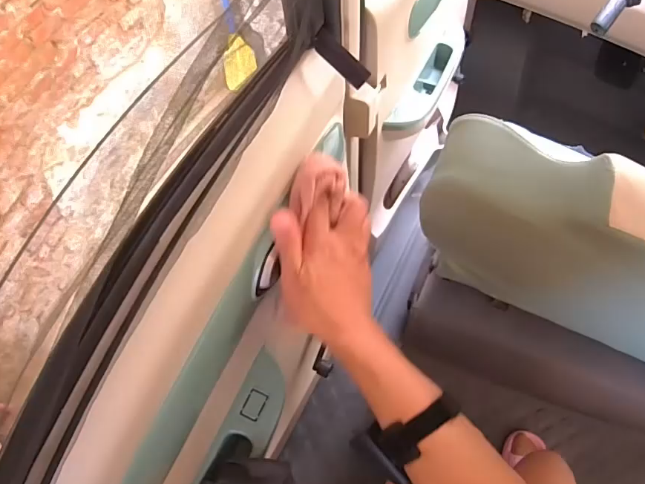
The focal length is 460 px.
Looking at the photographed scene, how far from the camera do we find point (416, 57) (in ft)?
2.212

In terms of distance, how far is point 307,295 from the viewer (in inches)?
15.26

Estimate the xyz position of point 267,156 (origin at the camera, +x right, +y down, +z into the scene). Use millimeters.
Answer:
(-45, -70, 369)

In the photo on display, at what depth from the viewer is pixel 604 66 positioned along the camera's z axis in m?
1.184

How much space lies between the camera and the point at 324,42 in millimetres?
397

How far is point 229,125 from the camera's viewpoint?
355 millimetres

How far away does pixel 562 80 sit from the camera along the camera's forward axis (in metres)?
1.201

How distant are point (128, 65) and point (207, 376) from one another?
4.167ft

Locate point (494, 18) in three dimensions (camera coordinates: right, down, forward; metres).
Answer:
(0.470, -0.621, 1.094)

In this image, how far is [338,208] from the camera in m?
0.427

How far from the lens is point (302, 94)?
39.6cm

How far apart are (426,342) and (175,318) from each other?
635 mm

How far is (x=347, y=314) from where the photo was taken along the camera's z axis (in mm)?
382

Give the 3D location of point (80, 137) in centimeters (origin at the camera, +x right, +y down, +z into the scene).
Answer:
(-75.4, -32.5, 125.9)

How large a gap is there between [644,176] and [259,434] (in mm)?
443

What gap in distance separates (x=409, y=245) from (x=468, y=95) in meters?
0.445

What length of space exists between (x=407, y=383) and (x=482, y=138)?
8.51 inches
